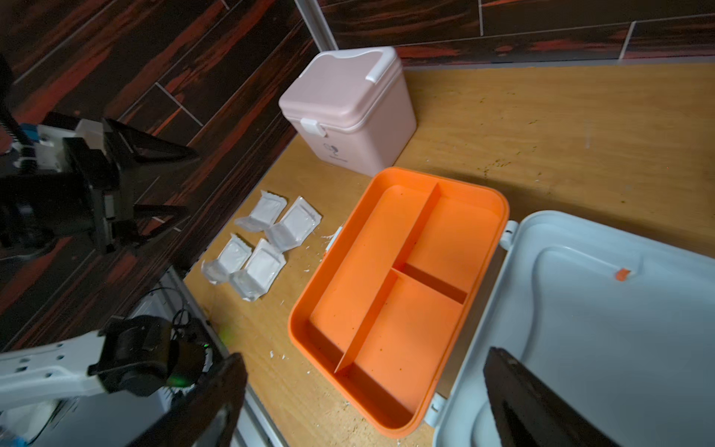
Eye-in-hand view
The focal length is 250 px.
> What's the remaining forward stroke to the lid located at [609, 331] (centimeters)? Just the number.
7
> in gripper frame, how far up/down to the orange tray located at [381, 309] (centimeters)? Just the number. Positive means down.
10
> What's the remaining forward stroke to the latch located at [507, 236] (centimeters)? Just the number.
13
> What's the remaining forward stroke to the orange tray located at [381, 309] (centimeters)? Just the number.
13
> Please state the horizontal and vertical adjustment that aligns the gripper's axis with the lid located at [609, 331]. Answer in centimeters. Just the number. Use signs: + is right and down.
19, 7
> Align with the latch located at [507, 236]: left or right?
right
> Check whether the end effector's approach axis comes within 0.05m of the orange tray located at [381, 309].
No.
